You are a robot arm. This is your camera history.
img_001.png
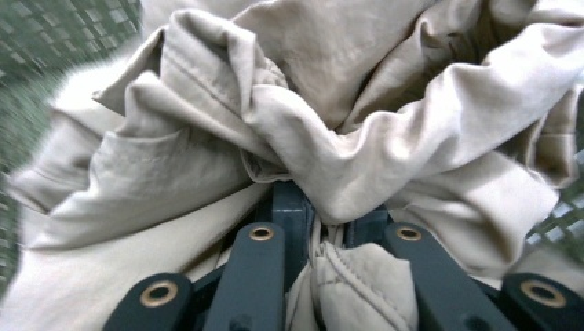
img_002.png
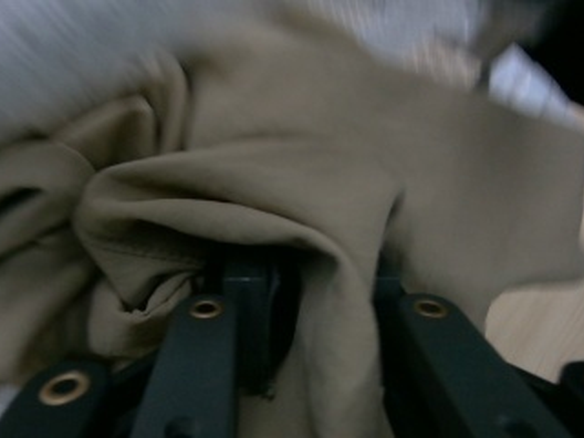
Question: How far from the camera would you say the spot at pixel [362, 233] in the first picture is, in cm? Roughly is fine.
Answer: 9 centimeters

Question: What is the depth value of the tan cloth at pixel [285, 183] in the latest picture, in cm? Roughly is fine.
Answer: 8 centimeters

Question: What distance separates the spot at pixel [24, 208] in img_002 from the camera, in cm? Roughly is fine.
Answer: 7 centimeters

